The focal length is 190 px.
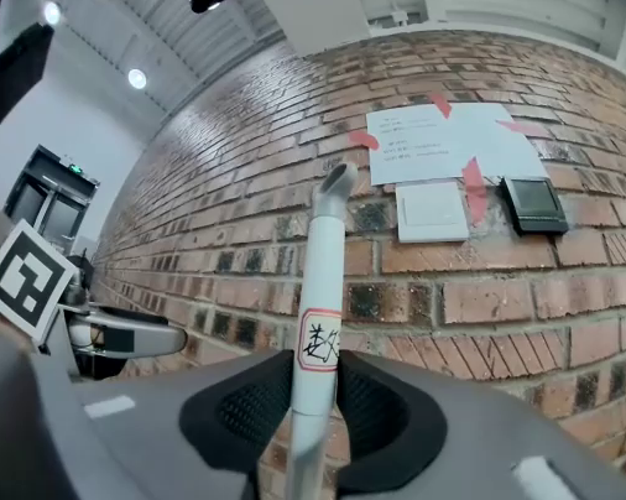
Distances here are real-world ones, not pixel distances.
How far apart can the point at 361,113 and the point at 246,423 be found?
1.665ft

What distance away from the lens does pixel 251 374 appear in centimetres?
7.2

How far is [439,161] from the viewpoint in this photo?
24.5 centimetres

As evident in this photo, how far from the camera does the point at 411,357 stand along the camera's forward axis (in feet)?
0.573

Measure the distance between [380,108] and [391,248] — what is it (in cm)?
33.4

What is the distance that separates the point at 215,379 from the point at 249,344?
229 millimetres

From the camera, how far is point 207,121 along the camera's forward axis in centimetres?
96.9

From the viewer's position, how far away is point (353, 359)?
91 millimetres

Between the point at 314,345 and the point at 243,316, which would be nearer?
the point at 314,345

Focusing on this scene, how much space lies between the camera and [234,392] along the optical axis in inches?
2.28

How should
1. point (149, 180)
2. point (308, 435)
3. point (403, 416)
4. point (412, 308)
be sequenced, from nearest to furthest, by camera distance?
1. point (403, 416)
2. point (308, 435)
3. point (412, 308)
4. point (149, 180)

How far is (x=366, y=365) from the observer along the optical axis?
8.2cm

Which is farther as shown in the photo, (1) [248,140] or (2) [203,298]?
(1) [248,140]

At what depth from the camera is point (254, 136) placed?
528mm

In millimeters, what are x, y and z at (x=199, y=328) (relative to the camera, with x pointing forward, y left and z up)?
(324, 228, -155)

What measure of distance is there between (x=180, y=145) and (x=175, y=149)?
8.7 centimetres

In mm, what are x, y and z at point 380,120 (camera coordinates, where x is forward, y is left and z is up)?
(330, -136, 265)

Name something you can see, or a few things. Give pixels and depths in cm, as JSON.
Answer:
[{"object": "red-bordered label", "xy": [318, 342], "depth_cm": 9.4}, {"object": "broom", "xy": [321, 254], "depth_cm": 10.4}]
